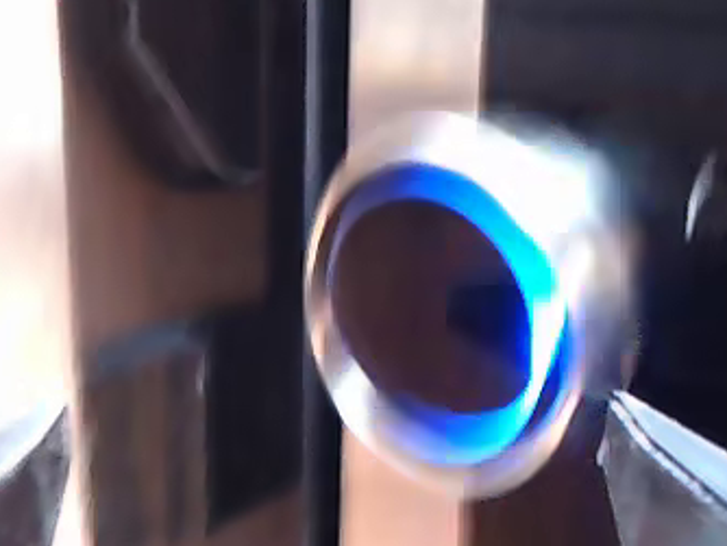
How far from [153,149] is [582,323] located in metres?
0.098

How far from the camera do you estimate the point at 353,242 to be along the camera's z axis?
5.69 inches

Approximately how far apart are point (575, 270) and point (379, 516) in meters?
0.067

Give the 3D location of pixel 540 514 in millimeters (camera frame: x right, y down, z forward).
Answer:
(26, 36, 151)

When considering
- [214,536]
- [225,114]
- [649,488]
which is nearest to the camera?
[649,488]

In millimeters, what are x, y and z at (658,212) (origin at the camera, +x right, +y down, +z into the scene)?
(38, -8, 130)

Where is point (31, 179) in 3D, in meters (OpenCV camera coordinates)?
(-0.056, -0.016, 0.166)

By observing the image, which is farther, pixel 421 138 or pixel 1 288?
pixel 1 288

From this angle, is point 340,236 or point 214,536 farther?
point 214,536

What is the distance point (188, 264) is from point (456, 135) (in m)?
0.077

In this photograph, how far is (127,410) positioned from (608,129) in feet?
0.352

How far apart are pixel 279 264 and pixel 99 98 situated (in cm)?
4.6

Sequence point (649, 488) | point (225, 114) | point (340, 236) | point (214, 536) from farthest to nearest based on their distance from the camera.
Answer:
point (214, 536), point (225, 114), point (340, 236), point (649, 488)

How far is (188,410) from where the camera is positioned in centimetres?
19.9

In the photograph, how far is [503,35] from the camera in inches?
5.49

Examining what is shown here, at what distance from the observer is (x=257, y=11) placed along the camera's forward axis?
0.171 metres

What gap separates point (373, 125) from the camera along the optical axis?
0.158 metres

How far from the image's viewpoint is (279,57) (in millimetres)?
171

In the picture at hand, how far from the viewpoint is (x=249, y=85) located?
0.578ft

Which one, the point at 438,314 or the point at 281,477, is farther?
the point at 281,477

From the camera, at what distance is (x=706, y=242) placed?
0.127m

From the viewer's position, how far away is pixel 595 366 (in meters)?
0.127

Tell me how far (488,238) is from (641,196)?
2.1cm
